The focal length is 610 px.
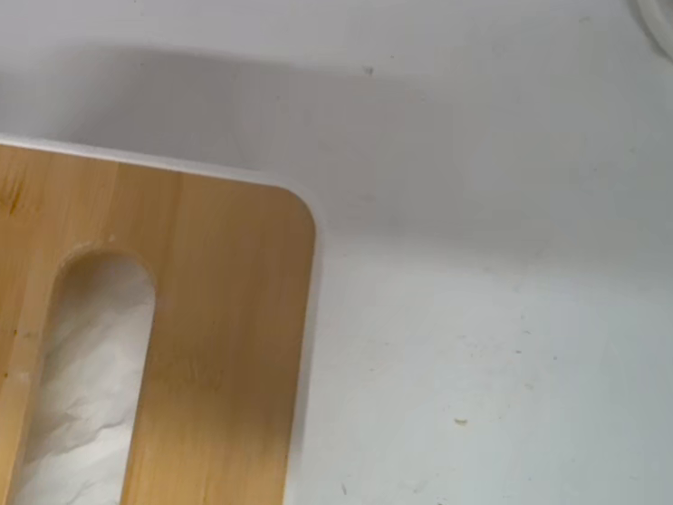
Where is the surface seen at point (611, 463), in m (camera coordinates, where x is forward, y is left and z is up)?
(0.283, -0.103, -0.079)

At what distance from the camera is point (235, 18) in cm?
28.1

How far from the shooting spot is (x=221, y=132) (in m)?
0.27

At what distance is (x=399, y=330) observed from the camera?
0.895 ft

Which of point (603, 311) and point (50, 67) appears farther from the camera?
point (603, 311)

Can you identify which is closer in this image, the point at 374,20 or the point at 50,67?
the point at 50,67

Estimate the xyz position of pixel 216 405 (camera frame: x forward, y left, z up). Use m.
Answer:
(0.160, 0.032, -0.038)

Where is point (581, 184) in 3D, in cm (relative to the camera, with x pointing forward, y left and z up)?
(30.1, -9.5, 2.5)

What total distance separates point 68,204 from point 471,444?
0.19 metres

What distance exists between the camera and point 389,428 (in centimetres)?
26.5

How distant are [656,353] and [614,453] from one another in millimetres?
42

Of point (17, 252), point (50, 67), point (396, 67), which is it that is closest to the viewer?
point (17, 252)

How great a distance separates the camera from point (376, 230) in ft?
0.91

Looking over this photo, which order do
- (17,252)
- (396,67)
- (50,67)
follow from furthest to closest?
1. (396,67)
2. (50,67)
3. (17,252)

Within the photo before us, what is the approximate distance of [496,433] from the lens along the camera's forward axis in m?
0.27

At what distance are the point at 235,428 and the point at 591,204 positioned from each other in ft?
0.65

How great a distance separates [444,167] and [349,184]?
4.0cm

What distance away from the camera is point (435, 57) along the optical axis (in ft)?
0.98

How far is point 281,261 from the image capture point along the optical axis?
17.3 cm

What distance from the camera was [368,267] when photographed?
0.27 meters

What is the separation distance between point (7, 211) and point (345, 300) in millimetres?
150

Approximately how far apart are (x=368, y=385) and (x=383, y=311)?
0.03 m

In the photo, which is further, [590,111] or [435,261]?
[590,111]
